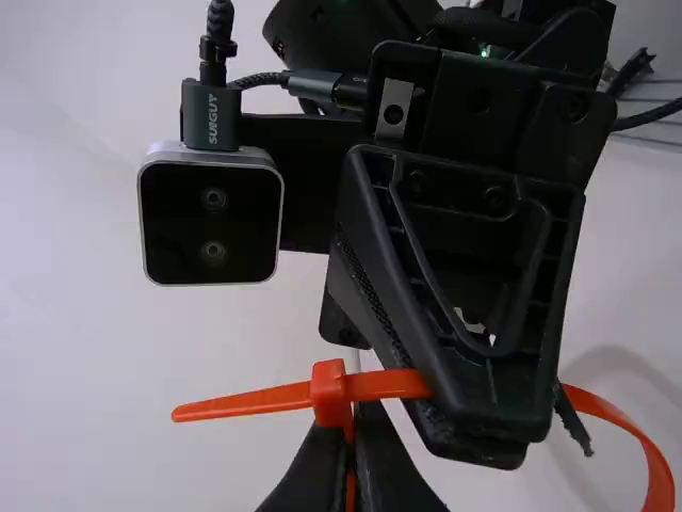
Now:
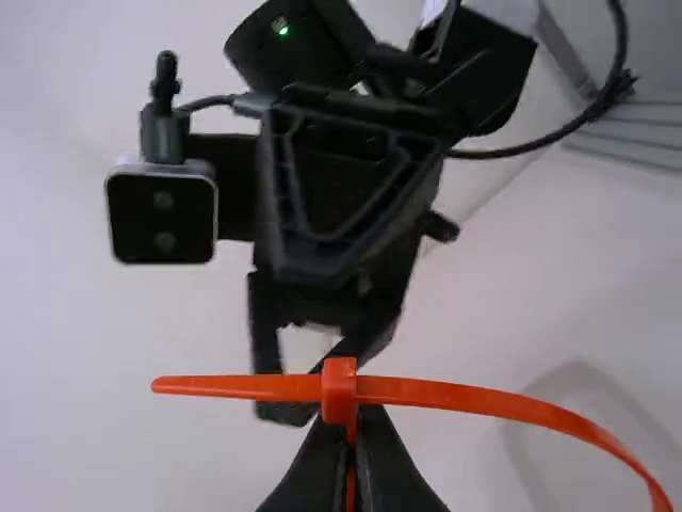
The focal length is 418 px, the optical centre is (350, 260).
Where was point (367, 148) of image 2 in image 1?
moved
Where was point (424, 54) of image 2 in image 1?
moved
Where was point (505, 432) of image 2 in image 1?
hidden
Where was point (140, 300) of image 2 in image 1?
[173, 306]
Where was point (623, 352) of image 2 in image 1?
[655, 333]
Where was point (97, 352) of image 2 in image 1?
[138, 358]
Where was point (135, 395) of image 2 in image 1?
[177, 397]
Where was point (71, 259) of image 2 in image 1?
[107, 270]
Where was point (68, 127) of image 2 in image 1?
[92, 143]
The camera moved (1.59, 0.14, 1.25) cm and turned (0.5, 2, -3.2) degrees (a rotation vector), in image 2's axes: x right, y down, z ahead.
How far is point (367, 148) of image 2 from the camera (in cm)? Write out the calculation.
In image 1: it moved, so can't triangulate
Depth ≈ 14.7 cm
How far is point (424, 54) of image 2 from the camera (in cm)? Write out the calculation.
In image 1: it moved, so can't triangulate
Depth ≈ 25.4 cm
